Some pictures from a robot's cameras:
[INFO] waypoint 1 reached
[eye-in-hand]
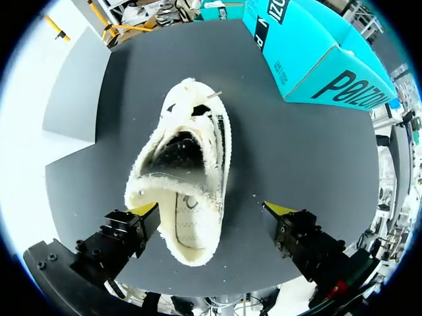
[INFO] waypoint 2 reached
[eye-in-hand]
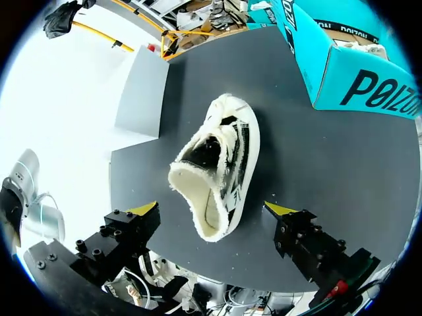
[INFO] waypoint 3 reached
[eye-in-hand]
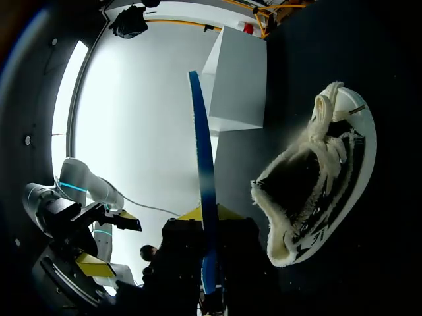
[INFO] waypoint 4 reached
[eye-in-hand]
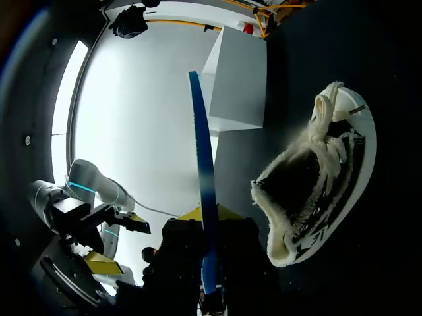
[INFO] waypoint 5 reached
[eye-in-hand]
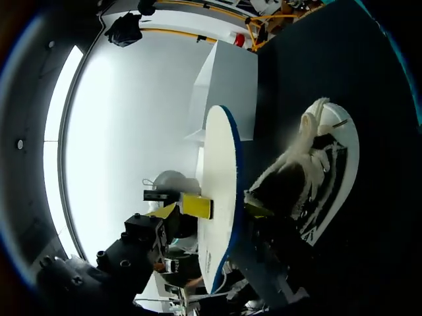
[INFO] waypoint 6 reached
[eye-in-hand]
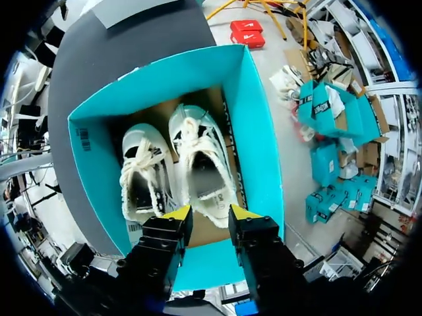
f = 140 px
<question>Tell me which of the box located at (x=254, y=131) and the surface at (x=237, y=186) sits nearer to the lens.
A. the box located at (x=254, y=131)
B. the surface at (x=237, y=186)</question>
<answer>A.</answer>
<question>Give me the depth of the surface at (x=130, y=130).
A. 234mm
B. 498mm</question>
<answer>A.</answer>
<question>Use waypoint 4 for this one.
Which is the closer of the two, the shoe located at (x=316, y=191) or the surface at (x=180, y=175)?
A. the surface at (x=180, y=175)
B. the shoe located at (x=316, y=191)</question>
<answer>B.</answer>
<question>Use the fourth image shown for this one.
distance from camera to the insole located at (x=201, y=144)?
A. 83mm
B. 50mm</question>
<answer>A.</answer>
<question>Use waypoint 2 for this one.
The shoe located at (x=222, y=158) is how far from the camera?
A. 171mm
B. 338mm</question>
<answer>A.</answer>
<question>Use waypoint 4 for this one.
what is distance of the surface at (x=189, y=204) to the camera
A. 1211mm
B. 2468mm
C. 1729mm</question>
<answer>C.</answer>
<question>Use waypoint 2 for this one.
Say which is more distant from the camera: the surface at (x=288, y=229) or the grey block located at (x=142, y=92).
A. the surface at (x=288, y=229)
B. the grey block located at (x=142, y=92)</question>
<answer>B.</answer>
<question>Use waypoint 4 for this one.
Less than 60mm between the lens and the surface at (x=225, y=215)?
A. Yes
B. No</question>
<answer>B.</answer>
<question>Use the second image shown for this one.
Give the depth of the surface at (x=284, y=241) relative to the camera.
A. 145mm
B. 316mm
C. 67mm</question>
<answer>C.</answer>
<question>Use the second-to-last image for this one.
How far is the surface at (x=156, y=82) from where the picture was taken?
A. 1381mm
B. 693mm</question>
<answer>A.</answer>
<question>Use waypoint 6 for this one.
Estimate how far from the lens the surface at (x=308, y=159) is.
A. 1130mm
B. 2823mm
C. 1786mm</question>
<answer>A.</answer>
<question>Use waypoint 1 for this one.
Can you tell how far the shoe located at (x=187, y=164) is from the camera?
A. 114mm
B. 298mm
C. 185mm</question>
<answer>A.</answer>
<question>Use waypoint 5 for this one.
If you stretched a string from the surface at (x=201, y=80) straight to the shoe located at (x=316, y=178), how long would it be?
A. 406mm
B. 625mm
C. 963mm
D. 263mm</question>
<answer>B.</answer>
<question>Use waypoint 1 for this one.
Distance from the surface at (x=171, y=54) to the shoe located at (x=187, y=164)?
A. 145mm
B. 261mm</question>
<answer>B.</answer>
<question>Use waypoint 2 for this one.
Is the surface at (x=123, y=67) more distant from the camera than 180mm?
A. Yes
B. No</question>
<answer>A.</answer>
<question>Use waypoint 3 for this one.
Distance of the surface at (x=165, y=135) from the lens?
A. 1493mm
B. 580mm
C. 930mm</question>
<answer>A.</answer>
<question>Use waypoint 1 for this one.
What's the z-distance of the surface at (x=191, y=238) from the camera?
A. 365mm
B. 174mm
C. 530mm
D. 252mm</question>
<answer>B.</answer>
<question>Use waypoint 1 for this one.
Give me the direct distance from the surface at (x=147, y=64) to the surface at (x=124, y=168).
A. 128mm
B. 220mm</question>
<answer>B.</answer>
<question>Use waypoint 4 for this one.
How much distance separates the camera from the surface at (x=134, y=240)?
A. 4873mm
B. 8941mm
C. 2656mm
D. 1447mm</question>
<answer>D.</answer>
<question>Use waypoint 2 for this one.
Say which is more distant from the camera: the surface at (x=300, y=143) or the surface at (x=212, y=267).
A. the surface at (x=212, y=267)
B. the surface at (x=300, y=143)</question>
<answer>A.</answer>
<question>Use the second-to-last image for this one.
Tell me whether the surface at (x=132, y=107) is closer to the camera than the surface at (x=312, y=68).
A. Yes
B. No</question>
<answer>B.</answer>
